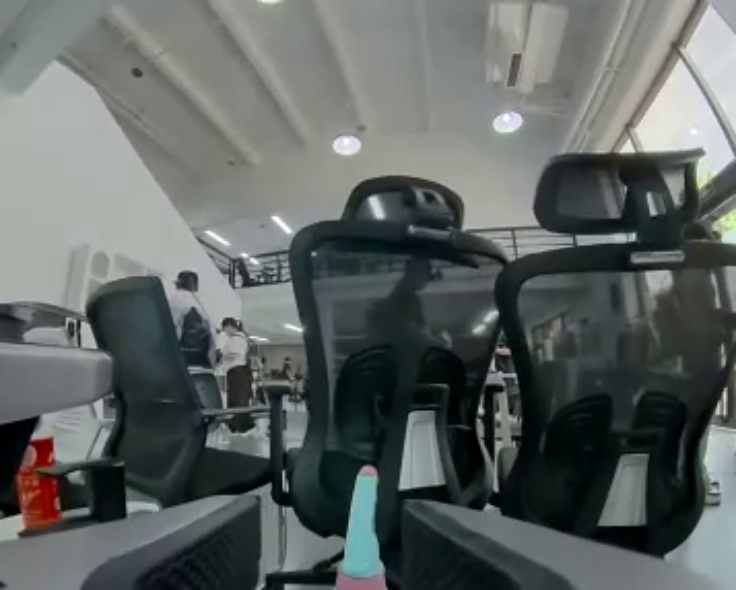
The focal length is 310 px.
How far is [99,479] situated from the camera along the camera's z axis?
202 mm

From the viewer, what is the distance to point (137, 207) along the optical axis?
116.52 inches

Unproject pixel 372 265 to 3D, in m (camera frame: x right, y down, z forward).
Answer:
(0.008, -0.060, 0.622)

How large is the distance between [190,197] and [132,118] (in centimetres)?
204.6

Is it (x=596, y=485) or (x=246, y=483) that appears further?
(x=246, y=483)

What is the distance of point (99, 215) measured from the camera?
2.46m

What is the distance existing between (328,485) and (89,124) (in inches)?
154.99

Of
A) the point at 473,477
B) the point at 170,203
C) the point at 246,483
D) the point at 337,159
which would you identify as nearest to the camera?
the point at 473,477

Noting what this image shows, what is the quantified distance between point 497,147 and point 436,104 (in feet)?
4.34

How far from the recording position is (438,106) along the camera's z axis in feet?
16.95

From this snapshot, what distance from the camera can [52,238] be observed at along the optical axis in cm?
194.4

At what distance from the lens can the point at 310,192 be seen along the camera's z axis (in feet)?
20.06

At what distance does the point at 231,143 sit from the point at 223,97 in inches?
36.62

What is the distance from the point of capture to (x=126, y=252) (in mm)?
2749

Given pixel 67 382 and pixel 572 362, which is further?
pixel 572 362

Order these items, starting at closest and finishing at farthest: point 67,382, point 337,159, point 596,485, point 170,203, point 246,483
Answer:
point 67,382 < point 596,485 < point 246,483 < point 170,203 < point 337,159

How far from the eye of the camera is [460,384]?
0.69m

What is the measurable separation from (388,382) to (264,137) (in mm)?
6693

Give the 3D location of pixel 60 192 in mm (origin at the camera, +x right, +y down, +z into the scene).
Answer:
(-2722, -1072, 2038)

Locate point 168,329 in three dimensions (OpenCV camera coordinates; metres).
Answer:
(-0.461, 0.067, 0.628)

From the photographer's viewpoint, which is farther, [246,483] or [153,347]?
[246,483]

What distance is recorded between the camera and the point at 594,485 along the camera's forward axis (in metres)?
0.48

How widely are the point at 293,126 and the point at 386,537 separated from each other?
660.9 cm
